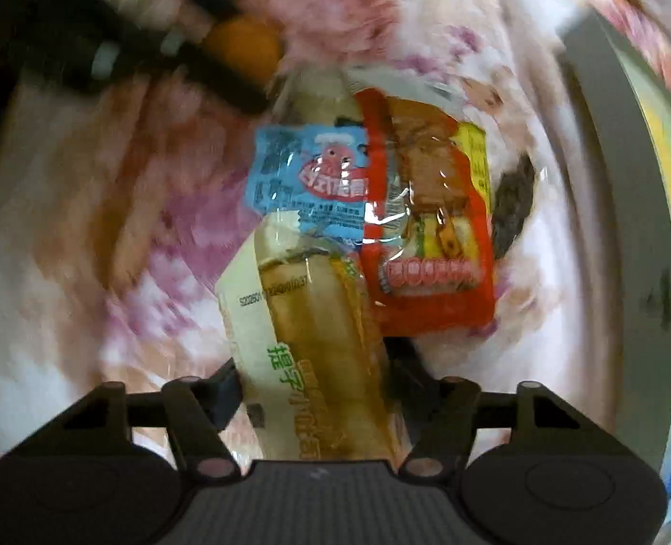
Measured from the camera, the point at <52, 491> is 36 mm away.
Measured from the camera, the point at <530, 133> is 221 mm away.
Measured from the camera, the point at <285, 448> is 106 mm away.
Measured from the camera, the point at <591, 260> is 203 mm away.
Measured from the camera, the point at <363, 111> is 172 mm away.
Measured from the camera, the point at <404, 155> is 164 mm away.
